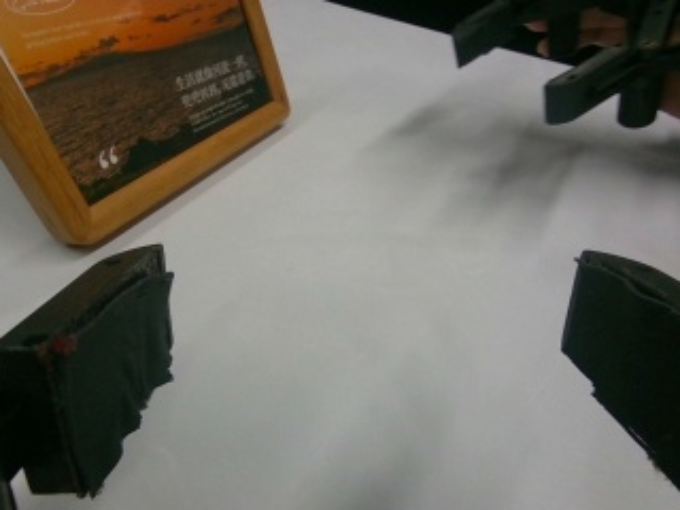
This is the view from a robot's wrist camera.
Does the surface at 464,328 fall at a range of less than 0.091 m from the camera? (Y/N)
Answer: N
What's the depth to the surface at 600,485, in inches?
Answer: 6.2 in
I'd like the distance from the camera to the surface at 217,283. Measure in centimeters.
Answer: 20.3 cm
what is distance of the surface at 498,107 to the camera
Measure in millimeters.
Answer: 380 mm
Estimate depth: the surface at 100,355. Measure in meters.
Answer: 0.069 m
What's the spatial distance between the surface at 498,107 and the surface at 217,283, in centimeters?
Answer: 28.7 cm
